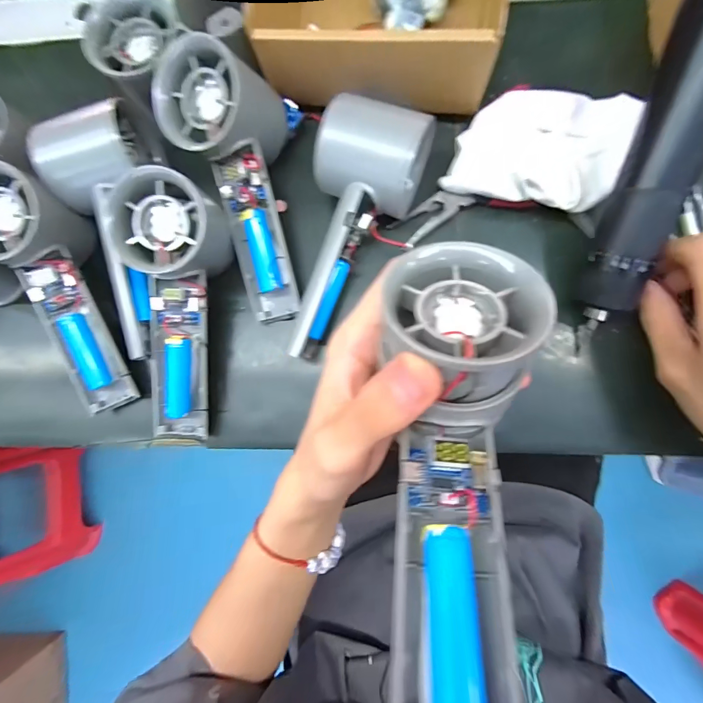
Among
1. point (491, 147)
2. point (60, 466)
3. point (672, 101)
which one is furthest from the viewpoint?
point (60, 466)

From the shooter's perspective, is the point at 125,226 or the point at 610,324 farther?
the point at 610,324

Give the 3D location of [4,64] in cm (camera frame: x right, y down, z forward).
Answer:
(-26.1, -21.6, 28.4)

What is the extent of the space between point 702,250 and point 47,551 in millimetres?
1231

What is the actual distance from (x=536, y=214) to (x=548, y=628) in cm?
32.7

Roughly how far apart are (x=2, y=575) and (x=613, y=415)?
115.9cm

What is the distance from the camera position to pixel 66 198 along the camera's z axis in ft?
0.769

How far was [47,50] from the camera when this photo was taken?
0.927 feet

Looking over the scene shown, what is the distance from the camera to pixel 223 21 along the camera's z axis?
0.240m

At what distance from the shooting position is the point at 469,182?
9.38 inches

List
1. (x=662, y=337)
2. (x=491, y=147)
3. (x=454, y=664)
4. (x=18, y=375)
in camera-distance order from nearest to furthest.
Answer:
(x=454, y=664) < (x=662, y=337) < (x=491, y=147) < (x=18, y=375)

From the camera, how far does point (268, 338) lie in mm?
259

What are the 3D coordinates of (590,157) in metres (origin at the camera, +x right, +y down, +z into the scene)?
(0.149, -0.121, 0.235)

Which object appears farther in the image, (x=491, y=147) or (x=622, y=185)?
(x=491, y=147)

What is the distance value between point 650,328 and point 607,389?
1.82 inches

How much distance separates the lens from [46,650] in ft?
2.977

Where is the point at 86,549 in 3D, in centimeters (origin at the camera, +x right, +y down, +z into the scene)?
(-69.0, 51.4, 98.0)

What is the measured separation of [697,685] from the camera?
0.854 meters

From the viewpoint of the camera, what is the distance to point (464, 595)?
0.377 feet

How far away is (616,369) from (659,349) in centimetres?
3.1

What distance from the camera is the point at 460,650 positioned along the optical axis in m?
0.107

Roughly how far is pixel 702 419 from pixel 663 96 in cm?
16.5

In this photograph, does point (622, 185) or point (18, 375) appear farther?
point (18, 375)
